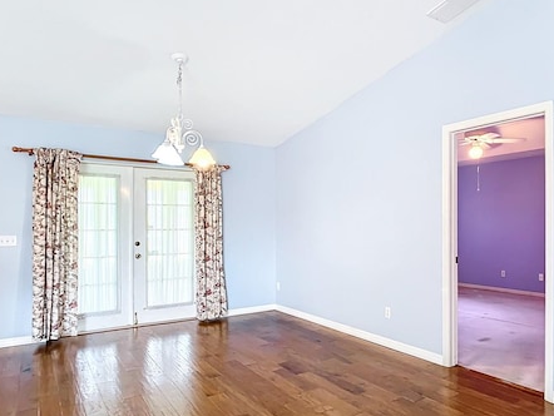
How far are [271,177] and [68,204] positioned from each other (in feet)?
9.26

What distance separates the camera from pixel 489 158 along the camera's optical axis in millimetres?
7410

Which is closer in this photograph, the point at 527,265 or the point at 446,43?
the point at 446,43

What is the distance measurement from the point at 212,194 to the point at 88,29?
9.10 ft

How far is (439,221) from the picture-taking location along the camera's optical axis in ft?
11.7

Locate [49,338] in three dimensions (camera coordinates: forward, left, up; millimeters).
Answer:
(4893, 2610, -1532)

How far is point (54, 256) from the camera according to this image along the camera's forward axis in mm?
4875

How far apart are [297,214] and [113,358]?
297 cm

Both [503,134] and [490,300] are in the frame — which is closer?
[503,134]

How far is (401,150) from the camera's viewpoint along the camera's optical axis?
4029mm

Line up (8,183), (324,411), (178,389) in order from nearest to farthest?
(324,411) < (178,389) < (8,183)

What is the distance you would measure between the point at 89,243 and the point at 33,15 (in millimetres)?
2820

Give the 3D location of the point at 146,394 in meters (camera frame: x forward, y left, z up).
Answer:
(3.26, 1.03, -1.49)

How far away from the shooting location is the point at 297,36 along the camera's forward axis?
3.63 metres

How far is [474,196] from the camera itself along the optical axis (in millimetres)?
8126

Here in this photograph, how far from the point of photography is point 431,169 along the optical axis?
367 centimetres

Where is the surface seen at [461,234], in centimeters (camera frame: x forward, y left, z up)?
(829, -410, -60)

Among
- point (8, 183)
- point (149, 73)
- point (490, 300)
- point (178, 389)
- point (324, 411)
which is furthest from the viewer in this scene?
point (490, 300)

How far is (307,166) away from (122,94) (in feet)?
8.08

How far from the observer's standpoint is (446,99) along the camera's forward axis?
11.7 ft

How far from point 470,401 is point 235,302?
391cm

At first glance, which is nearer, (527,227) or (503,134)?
(503,134)

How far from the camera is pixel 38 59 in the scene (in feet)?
12.6
